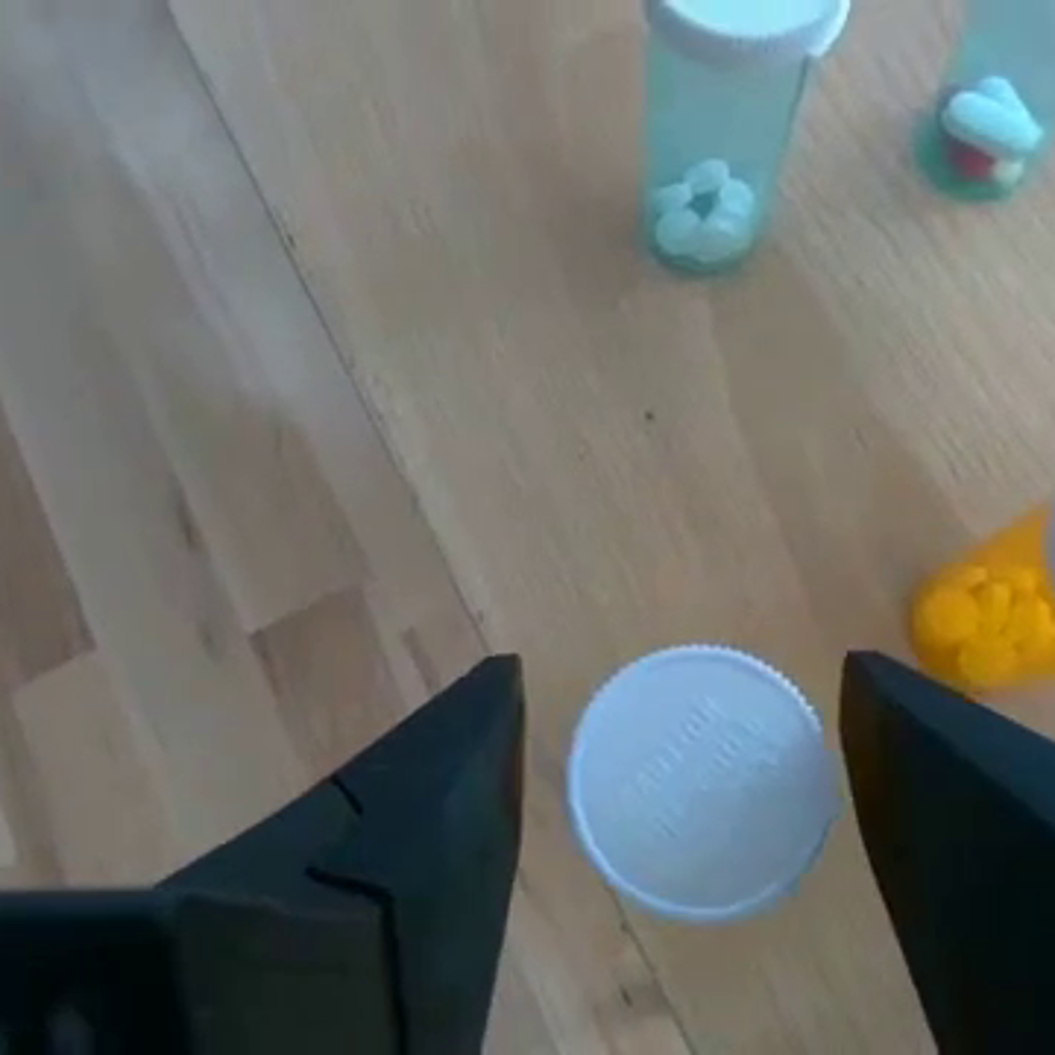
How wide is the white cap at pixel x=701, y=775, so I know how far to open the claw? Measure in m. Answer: Around 0.025 m.
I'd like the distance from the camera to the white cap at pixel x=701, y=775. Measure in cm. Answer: Around 9.0 cm.
